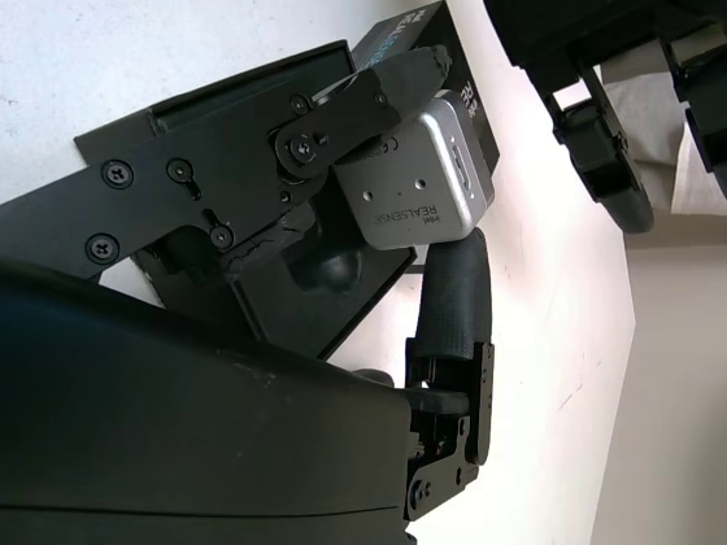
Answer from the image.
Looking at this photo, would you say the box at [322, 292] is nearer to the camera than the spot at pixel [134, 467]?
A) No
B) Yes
A) No
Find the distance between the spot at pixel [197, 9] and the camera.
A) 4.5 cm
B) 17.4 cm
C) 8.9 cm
B) 17.4 cm
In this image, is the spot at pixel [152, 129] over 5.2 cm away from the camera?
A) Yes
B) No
A) Yes
